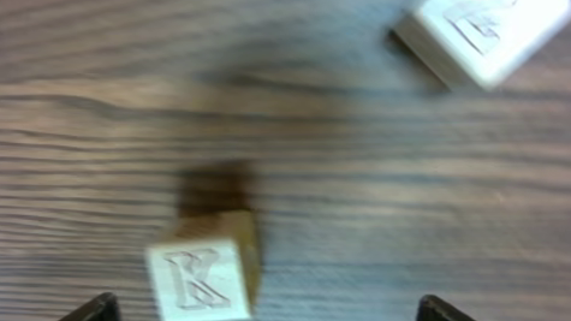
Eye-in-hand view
Query: what is distance of pixel <224, 317> to the camera
Measure in millimeters. Tell me briefly.
Result: 125 mm or so.
Query: Range to pixel <219, 143>? Measure in millimeters. Tell me briefly.
Result: Around 147 mm.
Query: How far back from the lens is pixel <19, 299>? Measure in millimeters. Tell me briefly.
Result: Somewhere near 164 mm.
Query: camera distance: pixel <220, 275> less than pixel <83, 118>? Write 1 for yes and 0 for no.
Result: 1
Query: What depth would a depth sensor at the camera report for pixel <545, 168>? Measure in millimeters. Tell me briefly.
Result: Around 141 mm.
Query: From the camera's point of view, is pixel <385, 178> more than 200 mm away? Write 1 for yes and 0 for no.
Result: 0
Query: Can you measure pixel <19, 299> to pixel <219, 143>? Measure in millimeters. Tell me briefly.
Result: Roughly 117 mm in a straight line.
